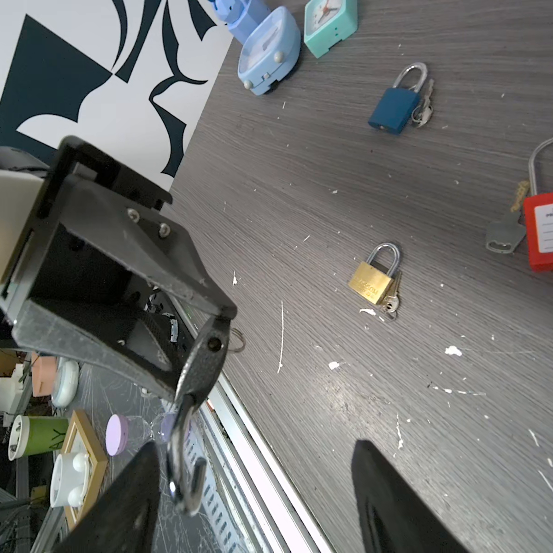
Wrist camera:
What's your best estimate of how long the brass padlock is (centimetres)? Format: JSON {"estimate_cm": 5.4}
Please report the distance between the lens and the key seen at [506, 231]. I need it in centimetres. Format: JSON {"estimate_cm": 22.9}
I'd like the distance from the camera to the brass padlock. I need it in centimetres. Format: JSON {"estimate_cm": 28.7}
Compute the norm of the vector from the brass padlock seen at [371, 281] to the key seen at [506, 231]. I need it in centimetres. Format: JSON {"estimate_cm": 10.4}
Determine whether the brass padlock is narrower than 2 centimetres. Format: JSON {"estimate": false}
